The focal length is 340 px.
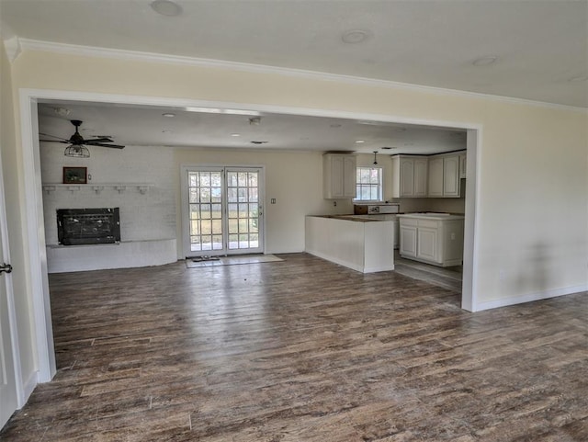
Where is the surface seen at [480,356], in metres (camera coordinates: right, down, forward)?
(1.56, 1.13, 2.81)

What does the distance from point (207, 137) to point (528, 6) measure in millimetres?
4801

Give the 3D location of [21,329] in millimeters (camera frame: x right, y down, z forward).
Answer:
(-1844, 734, 2275)

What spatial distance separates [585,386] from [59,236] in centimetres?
754

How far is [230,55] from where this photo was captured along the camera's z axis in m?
2.65

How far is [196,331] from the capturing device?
3.37 meters

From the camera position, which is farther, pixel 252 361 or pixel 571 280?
pixel 571 280

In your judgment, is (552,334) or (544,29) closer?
(544,29)

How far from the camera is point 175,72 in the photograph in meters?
2.70

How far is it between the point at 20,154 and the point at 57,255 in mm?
4461

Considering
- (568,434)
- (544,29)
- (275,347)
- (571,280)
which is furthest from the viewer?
(571,280)

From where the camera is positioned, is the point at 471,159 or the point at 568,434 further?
the point at 471,159

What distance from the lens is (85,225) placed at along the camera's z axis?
20.9 feet

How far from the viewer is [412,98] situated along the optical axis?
3.42 meters

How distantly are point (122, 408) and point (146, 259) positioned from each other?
4763 millimetres

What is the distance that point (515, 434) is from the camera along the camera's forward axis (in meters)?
1.89

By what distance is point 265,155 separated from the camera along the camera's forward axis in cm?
762

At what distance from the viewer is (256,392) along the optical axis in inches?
91.1

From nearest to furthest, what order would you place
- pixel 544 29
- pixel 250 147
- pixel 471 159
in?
pixel 544 29 < pixel 471 159 < pixel 250 147

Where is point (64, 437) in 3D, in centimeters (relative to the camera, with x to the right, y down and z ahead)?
(-129, 122, 189)

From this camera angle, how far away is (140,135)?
5.57 meters

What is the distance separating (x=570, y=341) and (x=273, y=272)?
159 inches

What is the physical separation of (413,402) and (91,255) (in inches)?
239
